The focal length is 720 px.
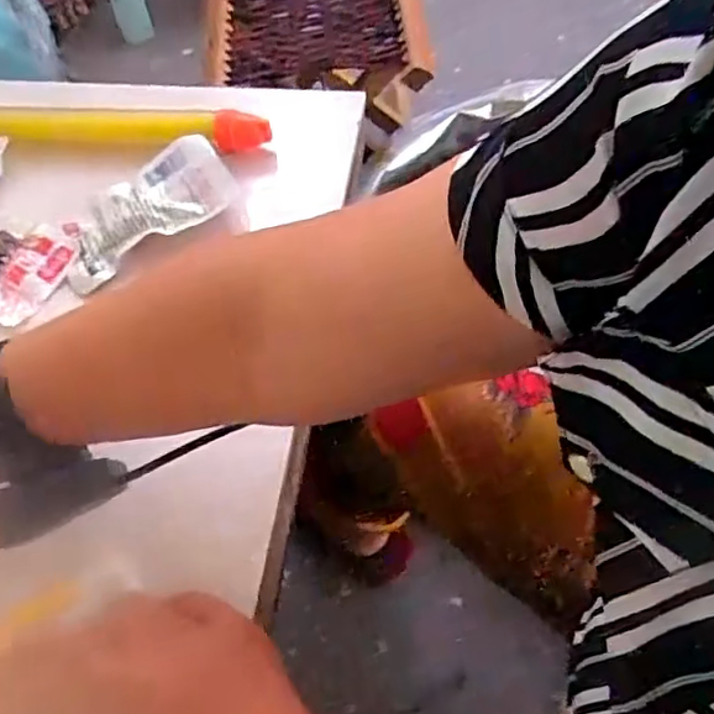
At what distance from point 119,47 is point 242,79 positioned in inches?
27.11

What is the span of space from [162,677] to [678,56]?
0.31 metres

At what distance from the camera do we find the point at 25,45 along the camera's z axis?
113.4 cm

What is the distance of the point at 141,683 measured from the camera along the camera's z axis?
12.77 inches

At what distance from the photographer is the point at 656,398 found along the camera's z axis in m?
0.23

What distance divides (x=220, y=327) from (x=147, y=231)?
0.23 m

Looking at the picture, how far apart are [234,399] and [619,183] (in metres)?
0.19

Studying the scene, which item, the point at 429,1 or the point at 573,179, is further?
the point at 429,1

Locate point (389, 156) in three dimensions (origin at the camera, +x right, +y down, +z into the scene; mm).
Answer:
(45, -279, 1005)

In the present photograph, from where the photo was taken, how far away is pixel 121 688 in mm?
325

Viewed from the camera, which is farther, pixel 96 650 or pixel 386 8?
pixel 386 8

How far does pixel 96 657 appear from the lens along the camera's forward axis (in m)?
0.34

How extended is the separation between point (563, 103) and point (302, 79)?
778mm

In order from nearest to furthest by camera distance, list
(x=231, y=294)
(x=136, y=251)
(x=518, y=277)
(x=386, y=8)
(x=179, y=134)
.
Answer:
1. (x=518, y=277)
2. (x=231, y=294)
3. (x=136, y=251)
4. (x=179, y=134)
5. (x=386, y=8)

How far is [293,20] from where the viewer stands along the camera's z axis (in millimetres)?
962

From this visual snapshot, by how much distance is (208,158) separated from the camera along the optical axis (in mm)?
531

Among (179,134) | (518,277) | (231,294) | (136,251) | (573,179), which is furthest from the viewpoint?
(179,134)

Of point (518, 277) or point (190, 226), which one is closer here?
point (518, 277)

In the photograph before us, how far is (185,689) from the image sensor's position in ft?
1.06

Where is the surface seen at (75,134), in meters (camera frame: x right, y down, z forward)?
(-0.233, -0.185, 0.598)

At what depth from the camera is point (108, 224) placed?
524mm

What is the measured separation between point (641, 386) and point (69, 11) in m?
1.46

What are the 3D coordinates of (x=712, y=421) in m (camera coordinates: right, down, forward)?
(0.108, 0.020, 0.220)
